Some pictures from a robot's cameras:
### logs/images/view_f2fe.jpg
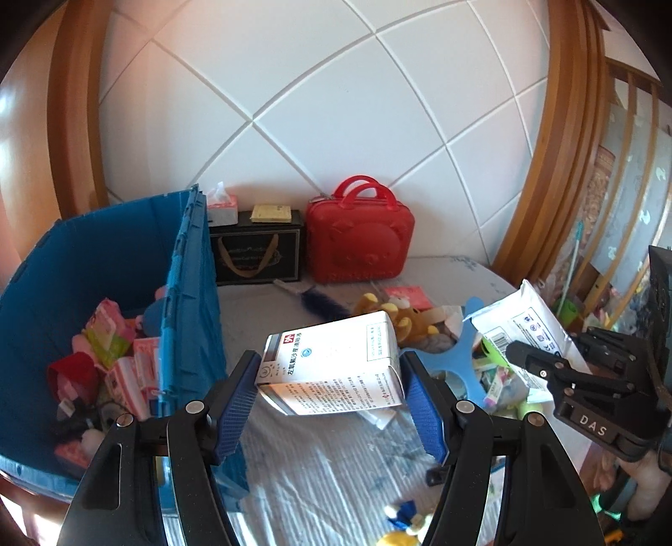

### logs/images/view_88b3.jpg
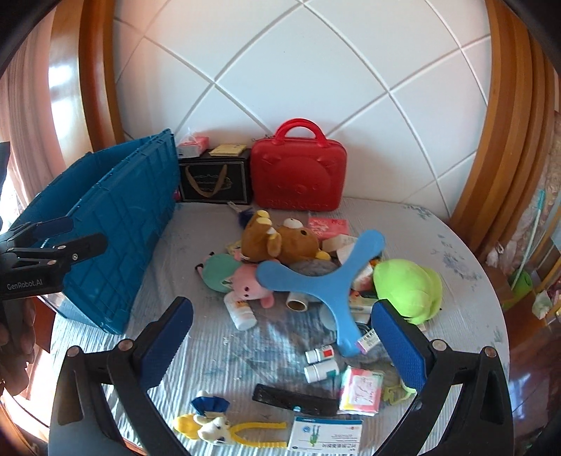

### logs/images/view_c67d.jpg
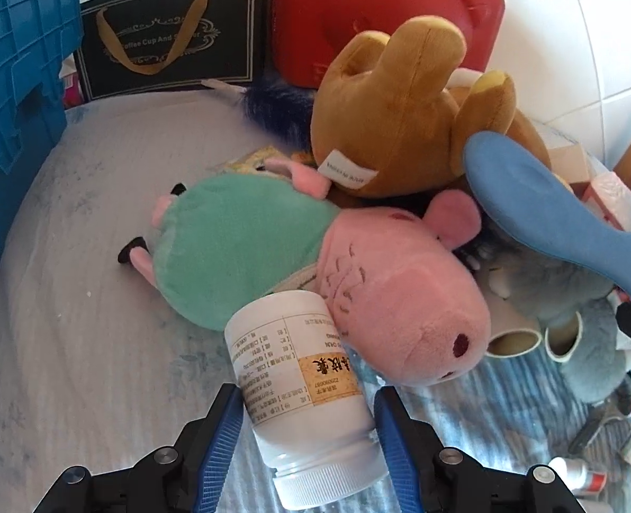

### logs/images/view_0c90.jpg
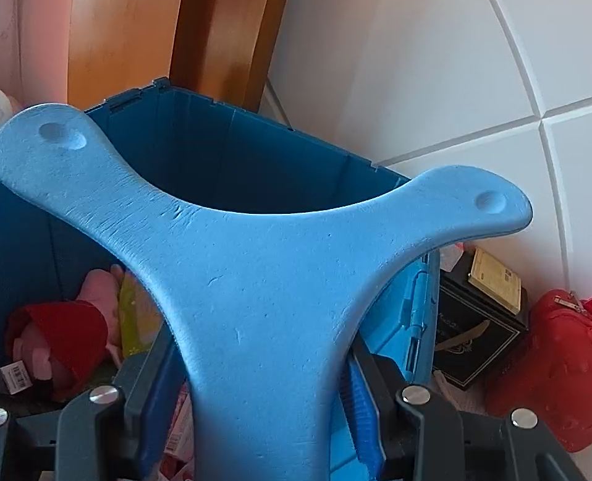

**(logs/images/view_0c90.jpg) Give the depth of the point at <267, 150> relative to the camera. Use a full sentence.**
The point at <267, 150> has a depth from the camera of 0.496 m.

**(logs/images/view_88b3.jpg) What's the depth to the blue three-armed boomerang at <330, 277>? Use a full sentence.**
The blue three-armed boomerang at <330, 277> appears at a camera distance of 0.394 m.

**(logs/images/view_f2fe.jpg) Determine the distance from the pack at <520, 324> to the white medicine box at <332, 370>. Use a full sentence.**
A straight line from the pack at <520, 324> to the white medicine box at <332, 370> would be 0.141 m long.

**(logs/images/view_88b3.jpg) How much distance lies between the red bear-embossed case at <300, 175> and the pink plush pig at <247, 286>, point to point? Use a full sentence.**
The 3D distance between the red bear-embossed case at <300, 175> and the pink plush pig at <247, 286> comes to 0.374 m.

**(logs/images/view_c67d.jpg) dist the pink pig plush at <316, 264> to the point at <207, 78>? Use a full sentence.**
From the pink pig plush at <316, 264> to the point at <207, 78> it is 0.388 m.

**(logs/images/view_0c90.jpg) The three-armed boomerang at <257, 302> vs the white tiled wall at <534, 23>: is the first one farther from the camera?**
no

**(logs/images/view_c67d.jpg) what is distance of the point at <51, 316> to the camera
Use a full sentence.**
In camera coordinates, the point at <51, 316> has a depth of 0.179 m.

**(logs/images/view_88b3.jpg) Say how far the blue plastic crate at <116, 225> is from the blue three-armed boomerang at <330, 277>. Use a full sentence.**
Taking depth into account, the blue plastic crate at <116, 225> and the blue three-armed boomerang at <330, 277> are 0.432 m apart.

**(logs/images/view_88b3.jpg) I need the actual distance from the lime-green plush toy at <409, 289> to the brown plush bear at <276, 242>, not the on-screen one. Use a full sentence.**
Measured in 3D, the distance from the lime-green plush toy at <409, 289> to the brown plush bear at <276, 242> is 0.260 m.

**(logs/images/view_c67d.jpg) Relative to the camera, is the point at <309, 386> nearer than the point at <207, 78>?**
yes

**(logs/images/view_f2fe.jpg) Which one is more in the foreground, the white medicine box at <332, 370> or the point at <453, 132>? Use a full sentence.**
Between the white medicine box at <332, 370> and the point at <453, 132>, the lens is nearest to the white medicine box at <332, 370>.

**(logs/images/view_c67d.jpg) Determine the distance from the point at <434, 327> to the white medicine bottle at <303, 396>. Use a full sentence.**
The Euclidean distance from the point at <434, 327> to the white medicine bottle at <303, 396> measures 0.049 m.

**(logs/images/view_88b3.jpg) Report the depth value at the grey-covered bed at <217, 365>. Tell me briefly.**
The grey-covered bed at <217, 365> sits 0.358 m from the camera.

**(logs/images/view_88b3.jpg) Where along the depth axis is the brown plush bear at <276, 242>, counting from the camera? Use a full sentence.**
From the lens, the brown plush bear at <276, 242> is about 0.412 m away.

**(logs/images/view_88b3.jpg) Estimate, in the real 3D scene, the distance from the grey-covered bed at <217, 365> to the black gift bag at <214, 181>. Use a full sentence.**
The Euclidean distance from the grey-covered bed at <217, 365> to the black gift bag at <214, 181> measures 0.572 m.

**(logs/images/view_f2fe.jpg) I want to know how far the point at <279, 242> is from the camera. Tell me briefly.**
The point at <279, 242> is at a depth of 0.650 m.

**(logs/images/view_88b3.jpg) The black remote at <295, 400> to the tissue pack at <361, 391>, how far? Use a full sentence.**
Measured in 3D, the distance from the black remote at <295, 400> to the tissue pack at <361, 391> is 0.116 m.

